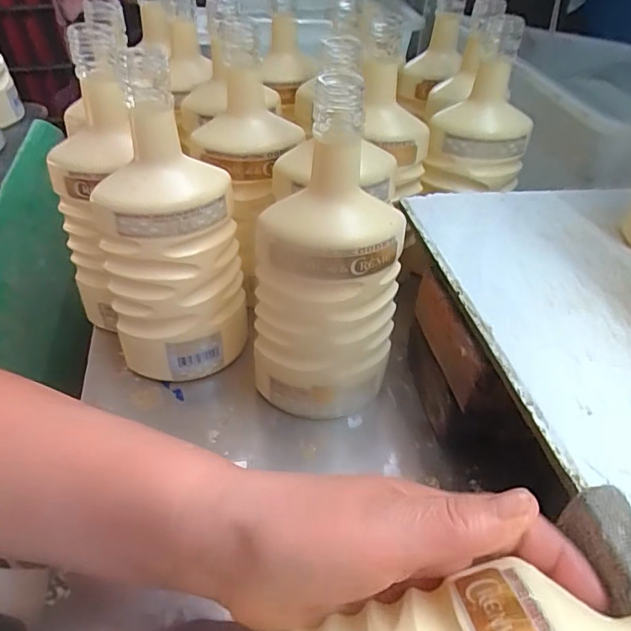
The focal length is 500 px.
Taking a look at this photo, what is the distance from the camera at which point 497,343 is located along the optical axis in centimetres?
31.7

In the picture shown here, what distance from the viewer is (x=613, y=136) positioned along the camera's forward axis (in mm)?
506

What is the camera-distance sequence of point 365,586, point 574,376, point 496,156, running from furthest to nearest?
point 496,156 → point 574,376 → point 365,586

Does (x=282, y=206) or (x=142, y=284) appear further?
(x=142, y=284)

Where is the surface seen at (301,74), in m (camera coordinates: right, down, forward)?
(-0.015, -0.257, 0.535)

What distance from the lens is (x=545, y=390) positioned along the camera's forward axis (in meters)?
0.29

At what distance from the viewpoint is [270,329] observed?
0.38 metres

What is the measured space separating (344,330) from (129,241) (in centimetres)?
16.4

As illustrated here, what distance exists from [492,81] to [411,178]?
0.11m

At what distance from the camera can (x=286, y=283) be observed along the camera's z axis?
342 millimetres

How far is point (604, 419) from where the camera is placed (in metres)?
0.28

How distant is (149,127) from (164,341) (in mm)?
166

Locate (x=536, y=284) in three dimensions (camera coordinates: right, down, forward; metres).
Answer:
(0.162, -0.023, 0.367)

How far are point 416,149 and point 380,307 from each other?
174 millimetres

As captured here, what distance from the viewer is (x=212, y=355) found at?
0.44 m

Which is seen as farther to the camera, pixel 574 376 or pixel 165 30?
pixel 165 30

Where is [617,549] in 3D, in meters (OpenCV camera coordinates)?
(0.116, 0.090, 0.191)

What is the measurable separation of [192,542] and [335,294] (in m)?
0.18

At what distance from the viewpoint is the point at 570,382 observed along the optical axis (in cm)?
29.6

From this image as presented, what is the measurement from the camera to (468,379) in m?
0.34

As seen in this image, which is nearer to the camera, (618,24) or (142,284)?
(142,284)

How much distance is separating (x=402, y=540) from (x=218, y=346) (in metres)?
0.29

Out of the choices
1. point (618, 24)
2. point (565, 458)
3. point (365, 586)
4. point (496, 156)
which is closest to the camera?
point (365, 586)
